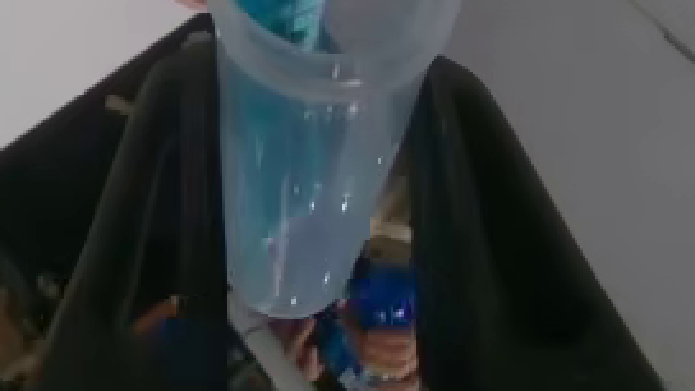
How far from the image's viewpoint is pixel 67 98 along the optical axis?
371 millimetres

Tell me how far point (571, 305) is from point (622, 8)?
14.62 inches

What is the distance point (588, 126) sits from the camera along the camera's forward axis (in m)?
0.529

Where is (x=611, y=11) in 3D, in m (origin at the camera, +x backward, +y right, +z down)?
(-0.435, 0.134, -0.095)

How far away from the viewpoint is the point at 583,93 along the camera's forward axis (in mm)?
510

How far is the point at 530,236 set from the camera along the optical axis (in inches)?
3.83

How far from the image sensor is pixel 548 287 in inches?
3.66

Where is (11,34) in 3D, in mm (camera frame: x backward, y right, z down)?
(-308, -131, -63)

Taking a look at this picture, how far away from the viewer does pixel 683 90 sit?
1.427 feet

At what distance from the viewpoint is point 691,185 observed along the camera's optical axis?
48.4cm

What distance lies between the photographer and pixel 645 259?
58.3cm

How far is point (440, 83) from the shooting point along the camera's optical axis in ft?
0.388

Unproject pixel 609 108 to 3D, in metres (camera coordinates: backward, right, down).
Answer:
(-0.498, 0.149, -0.051)
